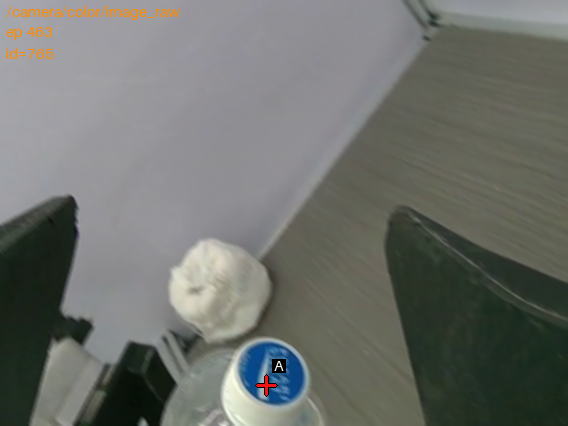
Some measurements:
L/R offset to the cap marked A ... Right 1.3 centimetres.
